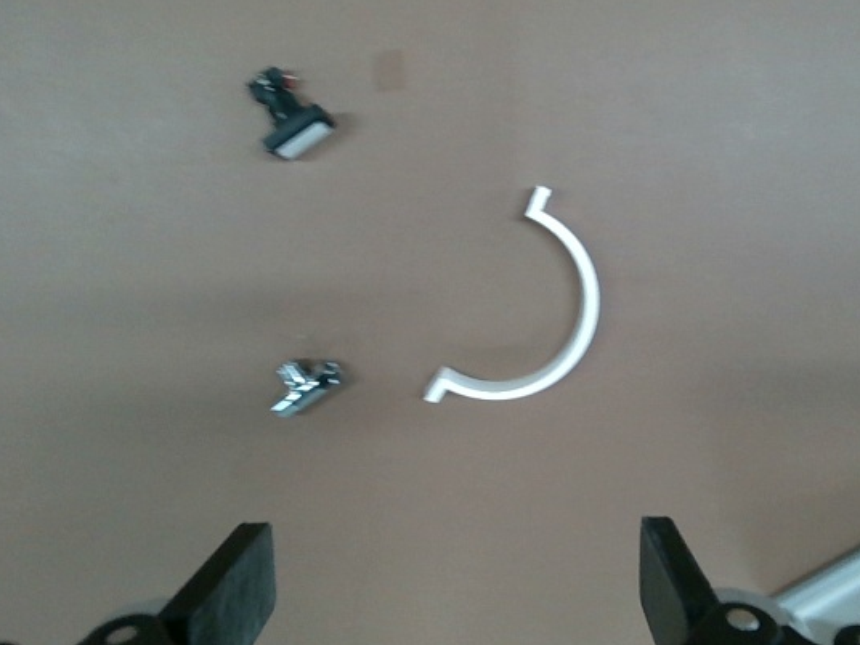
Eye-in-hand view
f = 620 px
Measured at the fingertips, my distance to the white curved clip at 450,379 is 344 millimeters.
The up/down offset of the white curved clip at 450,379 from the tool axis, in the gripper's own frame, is 33 millimeters down.
